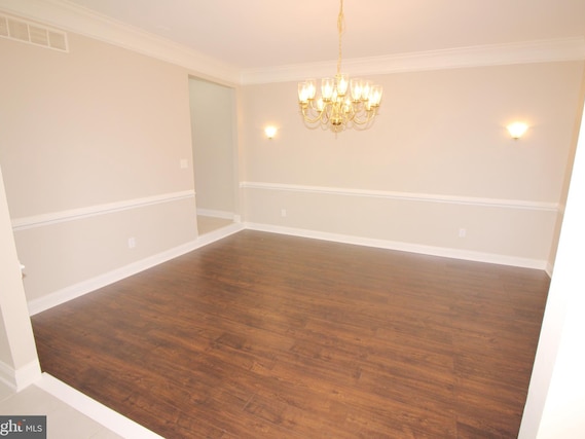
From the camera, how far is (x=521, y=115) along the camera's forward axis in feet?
11.9

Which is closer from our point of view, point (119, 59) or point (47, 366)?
point (47, 366)

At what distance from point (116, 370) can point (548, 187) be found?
498 cm

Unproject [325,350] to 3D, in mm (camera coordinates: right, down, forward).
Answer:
(266, 1037, 2350)

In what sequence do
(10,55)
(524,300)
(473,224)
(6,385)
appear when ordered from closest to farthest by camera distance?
1. (6,385)
2. (10,55)
3. (524,300)
4. (473,224)

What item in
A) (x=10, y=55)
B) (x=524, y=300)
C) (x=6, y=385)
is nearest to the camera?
(x=6, y=385)

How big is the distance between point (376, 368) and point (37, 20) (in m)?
4.04

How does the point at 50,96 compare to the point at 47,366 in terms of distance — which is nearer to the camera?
the point at 47,366

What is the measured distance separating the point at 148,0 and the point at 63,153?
5.35 feet

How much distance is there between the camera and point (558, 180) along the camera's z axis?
11.8ft

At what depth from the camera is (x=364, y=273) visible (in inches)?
149

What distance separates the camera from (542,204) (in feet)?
12.2

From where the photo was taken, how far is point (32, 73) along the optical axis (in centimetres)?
269

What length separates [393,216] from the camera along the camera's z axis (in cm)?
456

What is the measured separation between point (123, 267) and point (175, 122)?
2.00 metres

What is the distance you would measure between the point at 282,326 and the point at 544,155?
382cm

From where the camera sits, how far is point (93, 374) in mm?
2124

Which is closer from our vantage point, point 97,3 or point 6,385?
point 6,385

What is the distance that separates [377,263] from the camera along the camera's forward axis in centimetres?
409

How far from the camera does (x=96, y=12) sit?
298 centimetres

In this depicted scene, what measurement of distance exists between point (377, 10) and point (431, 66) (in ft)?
5.38

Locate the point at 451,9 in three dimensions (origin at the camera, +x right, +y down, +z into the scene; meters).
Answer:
(1.45, -1.90, 2.64)

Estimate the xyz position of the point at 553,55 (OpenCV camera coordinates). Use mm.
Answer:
(3080, -1936, 3374)
